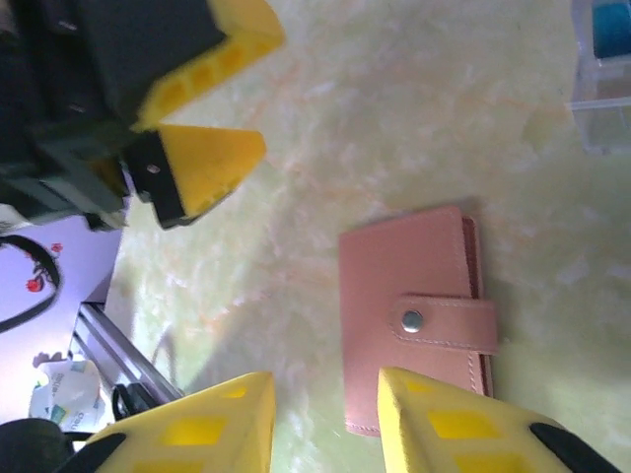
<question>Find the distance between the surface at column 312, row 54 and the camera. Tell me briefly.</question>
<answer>0.289 m, roughly.</answer>
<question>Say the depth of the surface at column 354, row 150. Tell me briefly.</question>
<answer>Somewhere near 0.246 m.</answer>
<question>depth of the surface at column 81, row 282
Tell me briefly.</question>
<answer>0.542 m from the camera.</answer>
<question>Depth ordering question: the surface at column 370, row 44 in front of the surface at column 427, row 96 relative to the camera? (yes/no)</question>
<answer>No.</answer>
